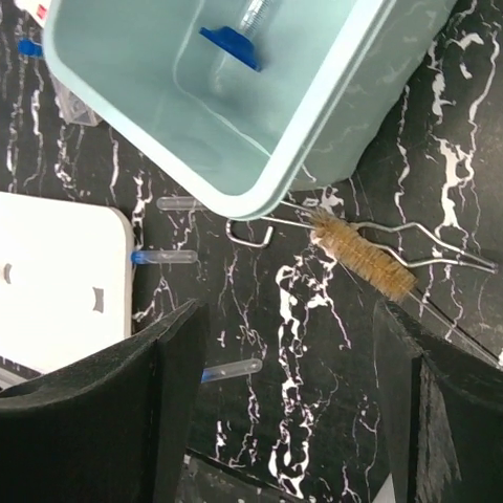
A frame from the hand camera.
The off-center distance of the teal bin at x=250, y=133 from the gripper centerline is 3.8 centimetres to the left.
The approach-axis offset between the TCP and the teal bin at x=250, y=133 is 23.0 centimetres.
